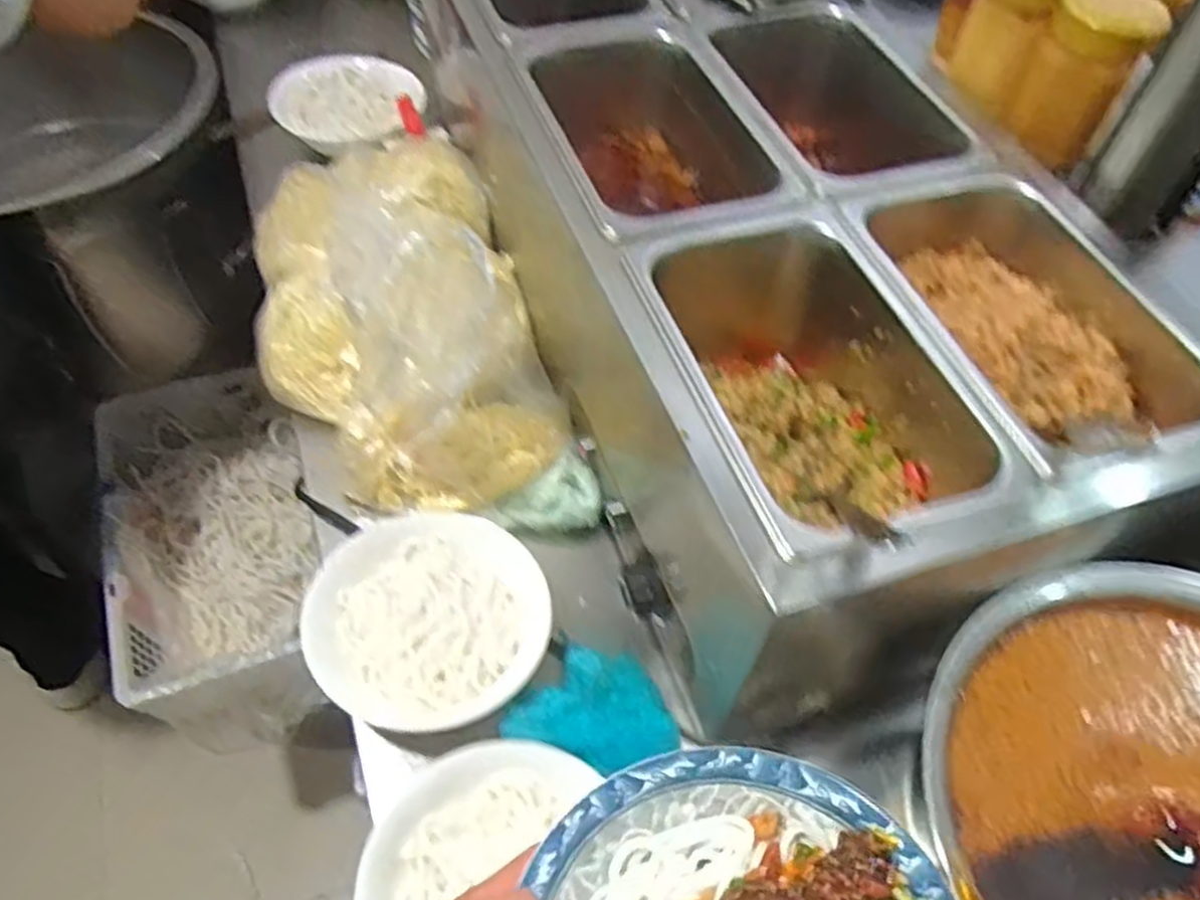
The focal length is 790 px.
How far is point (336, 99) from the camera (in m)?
0.91
